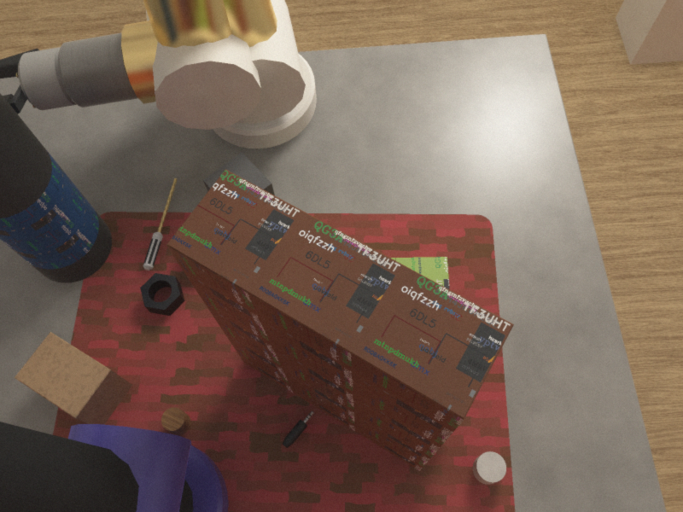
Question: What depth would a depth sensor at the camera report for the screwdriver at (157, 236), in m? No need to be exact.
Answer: 0.72 metres

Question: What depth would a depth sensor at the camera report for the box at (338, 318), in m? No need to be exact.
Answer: 0.38 metres

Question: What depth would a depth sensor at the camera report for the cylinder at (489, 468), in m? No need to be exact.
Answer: 0.60 metres

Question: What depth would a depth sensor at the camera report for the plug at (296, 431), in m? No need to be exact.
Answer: 0.63 metres

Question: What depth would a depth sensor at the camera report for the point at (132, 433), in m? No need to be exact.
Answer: 0.48 metres

